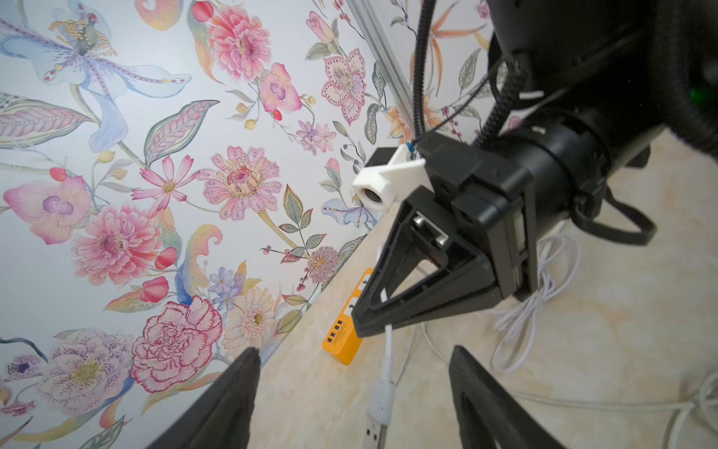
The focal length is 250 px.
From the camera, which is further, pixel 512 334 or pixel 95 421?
pixel 95 421

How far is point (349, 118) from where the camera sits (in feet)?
2.156

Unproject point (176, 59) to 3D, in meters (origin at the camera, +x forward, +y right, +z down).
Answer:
(0.449, -0.320, -0.266)

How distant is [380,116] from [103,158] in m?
0.596

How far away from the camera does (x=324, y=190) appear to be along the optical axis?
62.3cm

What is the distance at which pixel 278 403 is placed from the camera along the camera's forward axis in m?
0.427

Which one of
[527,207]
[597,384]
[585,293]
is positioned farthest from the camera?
[585,293]

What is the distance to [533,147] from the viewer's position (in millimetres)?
127

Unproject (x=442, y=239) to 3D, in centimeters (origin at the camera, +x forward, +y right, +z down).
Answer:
(13.4, 4.7, 1.0)

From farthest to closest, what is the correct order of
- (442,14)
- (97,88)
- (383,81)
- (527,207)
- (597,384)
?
(383,81) → (442,14) → (97,88) → (597,384) → (527,207)

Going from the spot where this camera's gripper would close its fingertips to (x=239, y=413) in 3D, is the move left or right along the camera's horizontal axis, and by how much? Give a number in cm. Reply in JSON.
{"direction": "left", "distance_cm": 3.8}

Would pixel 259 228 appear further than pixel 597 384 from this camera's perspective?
Yes

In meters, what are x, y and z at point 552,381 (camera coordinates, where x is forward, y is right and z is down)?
(0.249, 0.195, 0.151)

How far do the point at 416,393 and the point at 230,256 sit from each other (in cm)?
40.3

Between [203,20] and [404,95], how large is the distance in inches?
19.65

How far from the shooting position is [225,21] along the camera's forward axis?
49.1cm

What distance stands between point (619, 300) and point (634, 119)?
0.241m

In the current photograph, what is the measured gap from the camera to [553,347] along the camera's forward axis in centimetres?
26.7

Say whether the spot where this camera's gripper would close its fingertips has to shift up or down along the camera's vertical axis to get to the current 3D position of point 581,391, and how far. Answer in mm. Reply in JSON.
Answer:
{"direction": "down", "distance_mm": 99}

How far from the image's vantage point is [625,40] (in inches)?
3.96

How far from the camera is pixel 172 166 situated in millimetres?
450

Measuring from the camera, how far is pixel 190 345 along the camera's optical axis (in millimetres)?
469

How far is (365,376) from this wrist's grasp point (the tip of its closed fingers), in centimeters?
32.1

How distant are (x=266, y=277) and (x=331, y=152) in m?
0.316

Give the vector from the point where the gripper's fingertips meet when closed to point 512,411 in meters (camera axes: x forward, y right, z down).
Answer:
(-0.030, 0.041, -0.004)

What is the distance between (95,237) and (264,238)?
26.0cm

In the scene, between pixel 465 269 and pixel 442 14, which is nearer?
pixel 465 269
